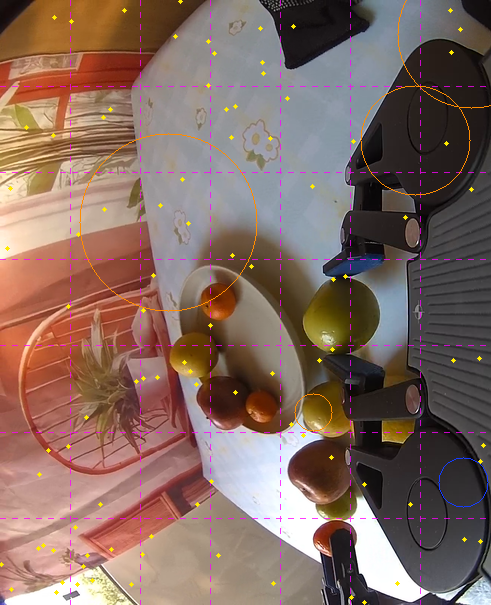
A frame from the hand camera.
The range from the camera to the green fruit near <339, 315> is 131 mm.
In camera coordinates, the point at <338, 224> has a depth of 190 mm.
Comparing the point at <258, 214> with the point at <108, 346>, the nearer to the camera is the point at <258, 214>.
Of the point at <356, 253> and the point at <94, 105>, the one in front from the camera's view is the point at <356, 253>.
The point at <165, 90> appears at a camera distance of 268 mm.
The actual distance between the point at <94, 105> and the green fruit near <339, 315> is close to 556 mm.
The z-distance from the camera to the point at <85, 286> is 433 mm.
